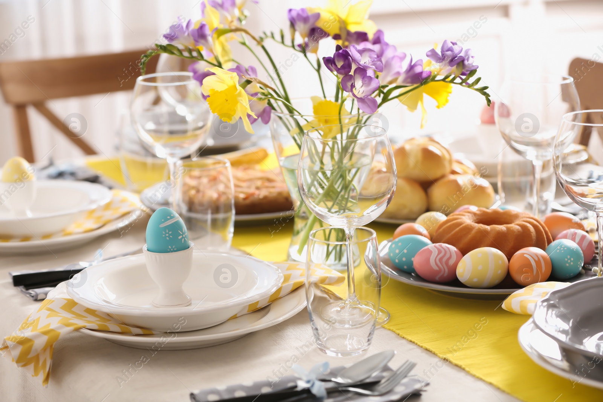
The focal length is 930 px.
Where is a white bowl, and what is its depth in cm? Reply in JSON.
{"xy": [202, 286], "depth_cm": 113.2}
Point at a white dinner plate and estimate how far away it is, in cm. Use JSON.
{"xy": [215, 331], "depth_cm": 101.2}
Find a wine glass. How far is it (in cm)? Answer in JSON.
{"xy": [348, 188], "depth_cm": 107.0}
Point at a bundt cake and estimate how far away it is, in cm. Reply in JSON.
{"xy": [493, 231], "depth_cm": 114.0}
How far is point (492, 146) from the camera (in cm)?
158.8
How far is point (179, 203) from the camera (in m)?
1.300
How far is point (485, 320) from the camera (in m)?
1.064
